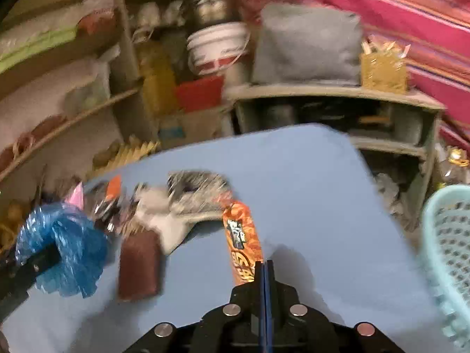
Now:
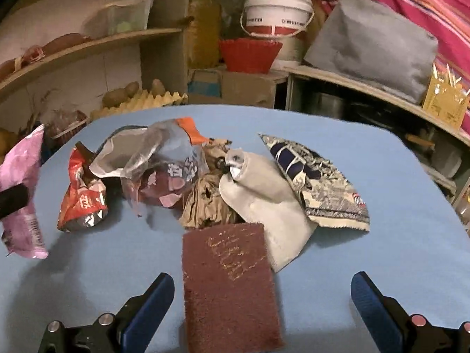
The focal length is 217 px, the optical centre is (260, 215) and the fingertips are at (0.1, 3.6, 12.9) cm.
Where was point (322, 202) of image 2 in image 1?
[186, 206]
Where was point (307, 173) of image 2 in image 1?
[191, 189]
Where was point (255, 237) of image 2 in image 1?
[147, 238]
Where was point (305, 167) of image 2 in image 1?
[187, 186]
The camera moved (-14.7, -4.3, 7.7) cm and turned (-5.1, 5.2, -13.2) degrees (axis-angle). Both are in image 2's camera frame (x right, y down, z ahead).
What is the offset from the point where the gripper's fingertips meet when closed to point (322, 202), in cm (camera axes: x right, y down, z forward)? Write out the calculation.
Match in image 1: (186, 206)
Lens distortion: small
With the camera's turn undone = (186, 206) rotated by (5.1, -5.2, 13.2) degrees = (169, 166)
Disparity in x = 169 - 322 = -153 px
Pixels from centre = 169 - 260 = -91 px
Depth = (focal length × move right - pixels from centre × move ahead) / disparity = (217 × (-14.7) - (-91) × 7.7) / (-153) = (-3189.9 - (-700.7)) / (-153) = -2489.2 / (-153) = 16.3 cm
Right of the camera = (x - centre x) × depth / focal length = (322 - 260) × 16.3 / 217 = 4.7 cm
Down from the camera = (y - centre y) × depth / focal length = (202 - 215) × 16.3 / 217 = -1.0 cm
Offset = (right, down, depth) - fingertips = (4.7, -1.0, 16.3) - (0.1, 3.6, 12.9) = (4.6, -4.6, 3.4) cm
Between the fingers? no
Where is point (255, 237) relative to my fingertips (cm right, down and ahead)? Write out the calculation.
Match in image 1: (147, 238)
Lens distortion: too large to triangulate
Estimated depth ≈ 14.1 cm
Right of the camera = (x - centre x) × depth / focal length = (255 - 260) × 14.1 / 217 = -0.3 cm
Down from the camera = (y - centre y) × depth / focal length = (237 - 215) × 14.1 / 217 = 1.4 cm
Offset = (right, down, depth) - fingertips = (-0.3, 1.4, 14.1) - (0.1, 3.6, 12.9) = (-0.4, -2.2, 1.2) cm
Between the fingers? no
